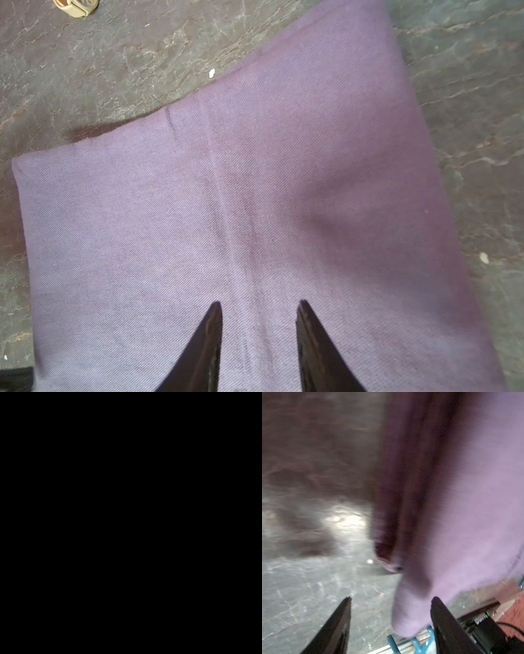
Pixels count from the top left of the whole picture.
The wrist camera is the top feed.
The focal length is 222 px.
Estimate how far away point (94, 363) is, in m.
0.17
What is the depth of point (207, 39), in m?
0.20
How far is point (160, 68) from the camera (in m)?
0.22
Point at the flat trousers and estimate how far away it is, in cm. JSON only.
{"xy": [252, 203], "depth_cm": 14.8}
